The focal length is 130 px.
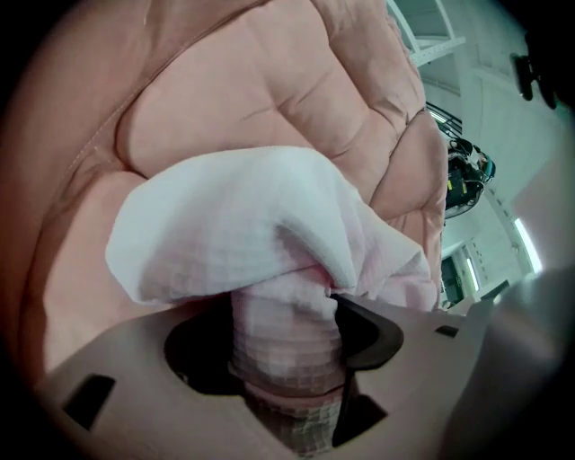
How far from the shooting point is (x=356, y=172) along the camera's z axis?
0.189 meters

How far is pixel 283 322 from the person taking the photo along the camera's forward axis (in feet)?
0.197

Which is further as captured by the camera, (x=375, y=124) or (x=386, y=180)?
(x=386, y=180)

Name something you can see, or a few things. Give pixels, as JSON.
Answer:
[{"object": "seat", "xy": [296, 82]}, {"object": "waffle-weave cloth", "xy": [243, 229]}]

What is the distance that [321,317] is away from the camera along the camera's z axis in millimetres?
62

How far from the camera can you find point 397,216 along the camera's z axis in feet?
0.738

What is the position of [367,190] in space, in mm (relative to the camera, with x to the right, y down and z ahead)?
(138, -64, 210)

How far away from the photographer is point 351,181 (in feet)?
0.635

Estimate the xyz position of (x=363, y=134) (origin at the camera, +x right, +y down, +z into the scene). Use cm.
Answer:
(11.4, -14.1, 16.5)

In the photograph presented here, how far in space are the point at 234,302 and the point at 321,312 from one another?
0.047 meters

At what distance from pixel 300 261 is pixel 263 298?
0.028 metres

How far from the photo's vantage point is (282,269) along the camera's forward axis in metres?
0.069

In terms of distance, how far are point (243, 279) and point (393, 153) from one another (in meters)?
0.333

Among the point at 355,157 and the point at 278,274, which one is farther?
the point at 355,157

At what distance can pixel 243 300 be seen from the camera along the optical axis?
6.4 cm

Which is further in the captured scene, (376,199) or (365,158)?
(376,199)

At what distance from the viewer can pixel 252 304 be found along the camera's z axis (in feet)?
0.206

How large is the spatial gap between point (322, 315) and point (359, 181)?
20.5 centimetres
